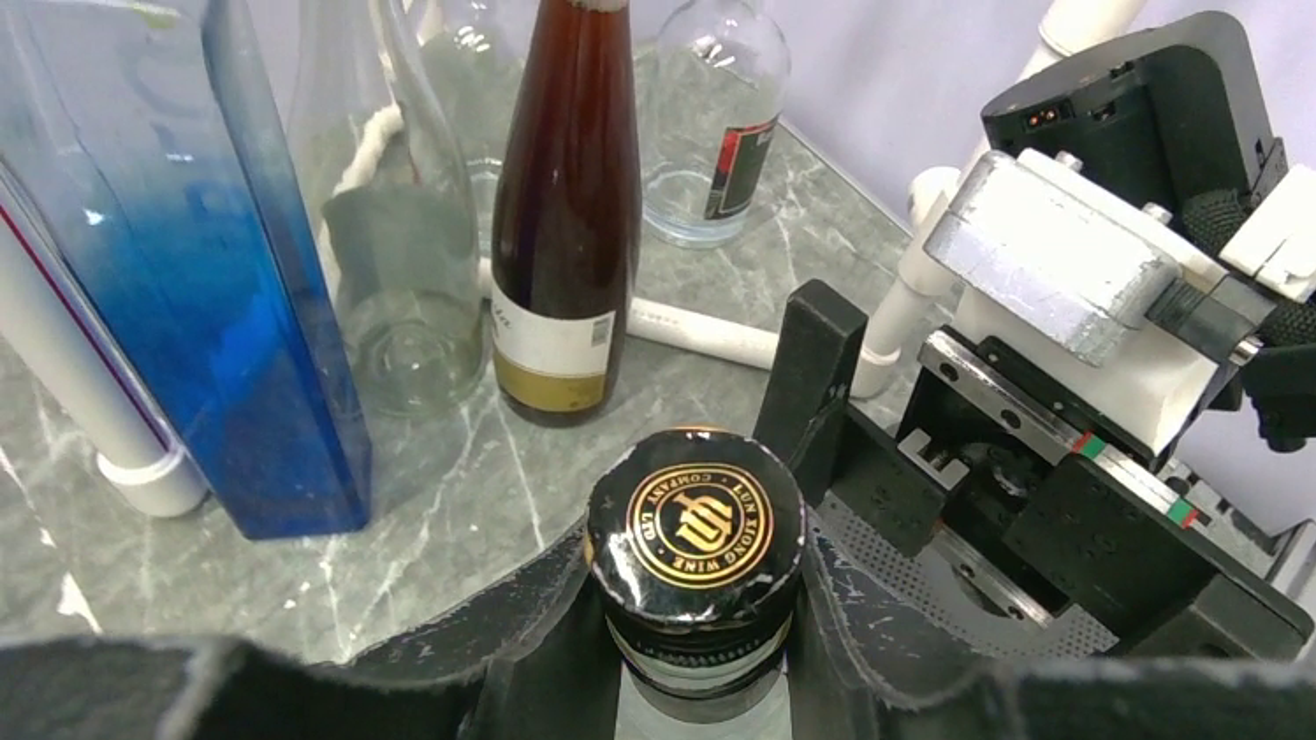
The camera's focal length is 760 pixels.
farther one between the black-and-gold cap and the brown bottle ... the brown bottle
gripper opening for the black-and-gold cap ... 0.03 m
